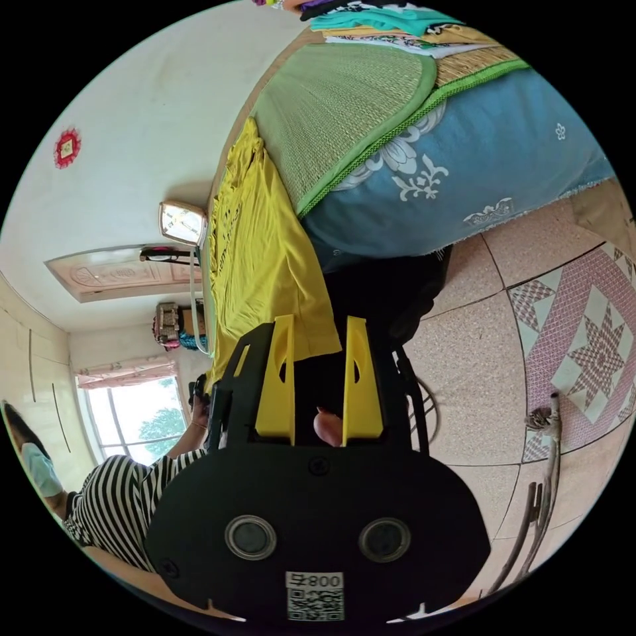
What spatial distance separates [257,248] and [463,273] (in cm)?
58.4

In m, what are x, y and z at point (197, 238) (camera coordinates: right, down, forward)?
(-0.913, -0.613, 1.112)

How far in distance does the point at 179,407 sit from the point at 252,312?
3.27m

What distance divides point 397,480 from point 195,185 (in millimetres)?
1400

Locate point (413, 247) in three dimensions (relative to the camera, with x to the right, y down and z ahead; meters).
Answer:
(0.148, -0.121, 0.266)

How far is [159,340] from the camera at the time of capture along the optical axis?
1.81m

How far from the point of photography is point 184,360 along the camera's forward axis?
97.92 inches

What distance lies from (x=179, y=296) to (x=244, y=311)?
230.3 cm

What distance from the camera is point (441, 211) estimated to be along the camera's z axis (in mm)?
170

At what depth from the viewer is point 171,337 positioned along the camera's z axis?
193.1 cm

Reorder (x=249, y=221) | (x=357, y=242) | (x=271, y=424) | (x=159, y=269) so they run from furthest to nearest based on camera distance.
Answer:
1. (x=159, y=269)
2. (x=249, y=221)
3. (x=357, y=242)
4. (x=271, y=424)

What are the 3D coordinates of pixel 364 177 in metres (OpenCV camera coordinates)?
(0.038, -0.129, 0.135)

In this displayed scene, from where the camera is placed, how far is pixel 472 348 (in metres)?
0.48

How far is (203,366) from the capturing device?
2.68 meters

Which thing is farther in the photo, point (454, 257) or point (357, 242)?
point (454, 257)

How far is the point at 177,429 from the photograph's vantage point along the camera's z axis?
7.378 ft

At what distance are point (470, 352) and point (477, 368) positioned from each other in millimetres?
62

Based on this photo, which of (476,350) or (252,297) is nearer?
(252,297)

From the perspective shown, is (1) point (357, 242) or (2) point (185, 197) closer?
(1) point (357, 242)

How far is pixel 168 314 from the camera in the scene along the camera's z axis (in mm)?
1925

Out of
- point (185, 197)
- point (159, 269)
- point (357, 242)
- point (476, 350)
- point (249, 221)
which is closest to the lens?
point (357, 242)

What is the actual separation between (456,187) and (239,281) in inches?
15.77

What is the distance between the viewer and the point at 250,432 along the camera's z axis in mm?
58
